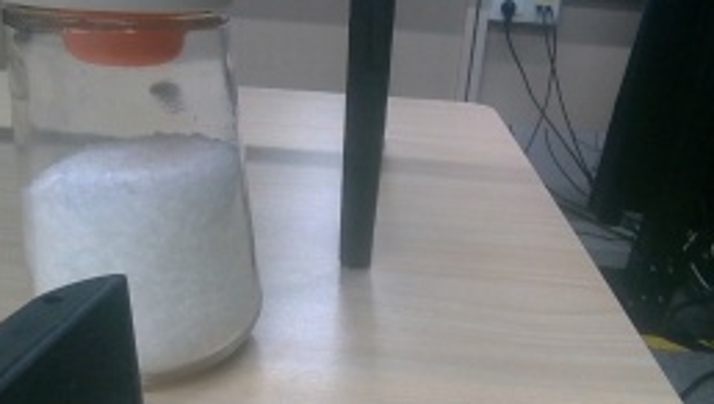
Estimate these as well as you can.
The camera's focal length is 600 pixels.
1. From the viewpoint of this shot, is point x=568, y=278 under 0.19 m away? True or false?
false
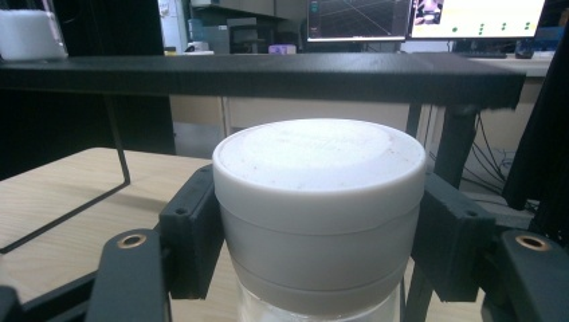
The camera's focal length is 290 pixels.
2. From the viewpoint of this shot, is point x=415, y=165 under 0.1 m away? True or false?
true
